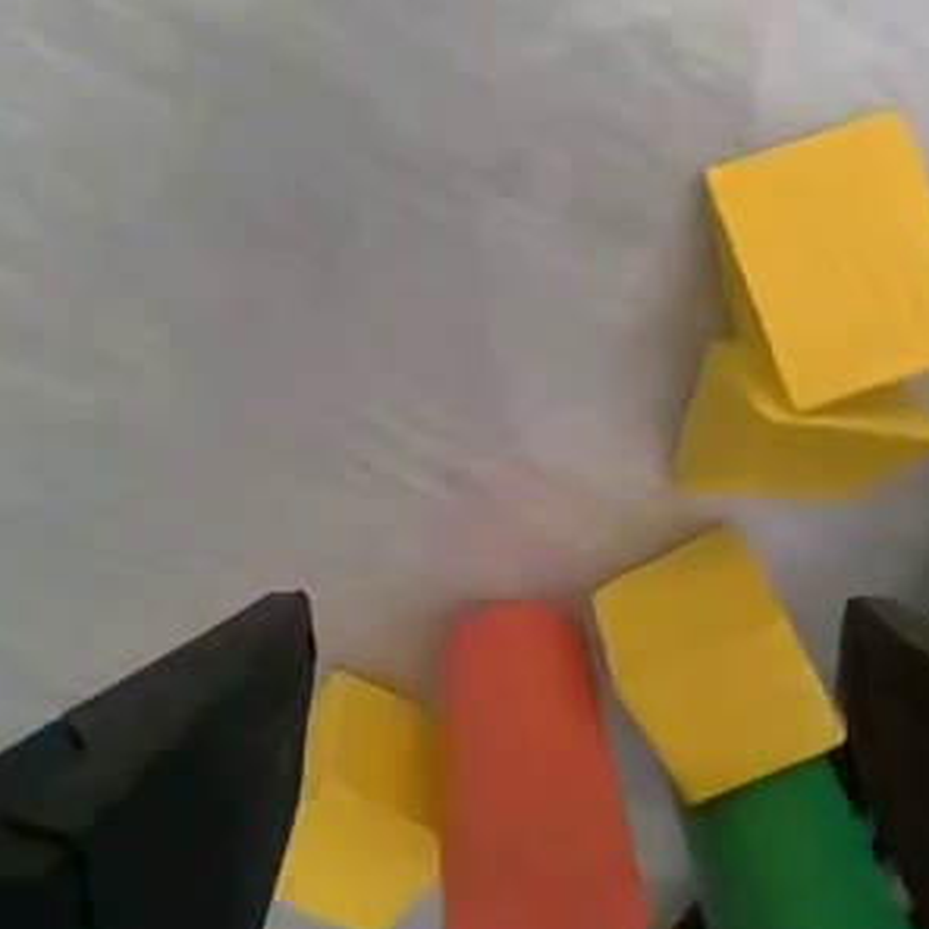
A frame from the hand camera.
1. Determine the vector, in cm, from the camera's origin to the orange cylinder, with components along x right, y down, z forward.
(0.7, 6.2, 15.2)
